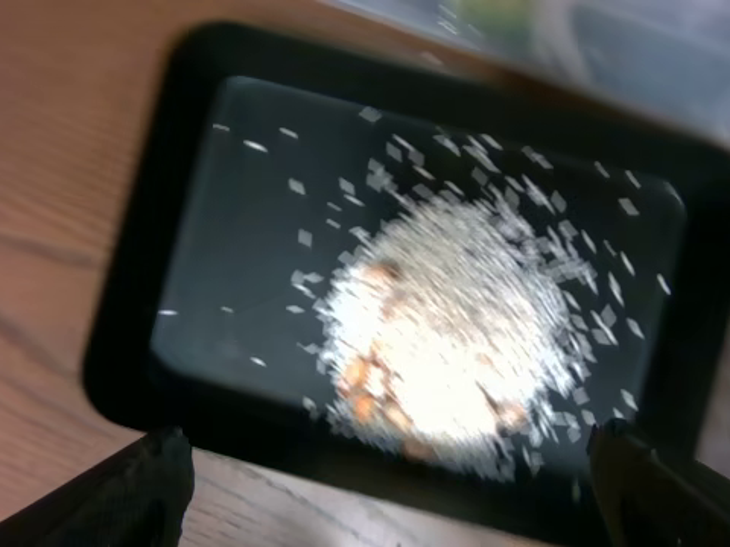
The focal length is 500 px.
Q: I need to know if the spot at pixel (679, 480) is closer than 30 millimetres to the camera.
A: Nope
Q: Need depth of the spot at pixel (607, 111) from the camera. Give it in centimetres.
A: Somewhere near 24.4 centimetres.
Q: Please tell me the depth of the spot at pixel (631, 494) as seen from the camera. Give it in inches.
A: The camera is 2.9 inches from the spot at pixel (631, 494).
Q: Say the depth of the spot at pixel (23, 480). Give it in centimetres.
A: Its depth is about 26.9 centimetres.
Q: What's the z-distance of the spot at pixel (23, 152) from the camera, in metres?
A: Looks like 0.274 metres.
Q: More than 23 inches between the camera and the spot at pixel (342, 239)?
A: Nope
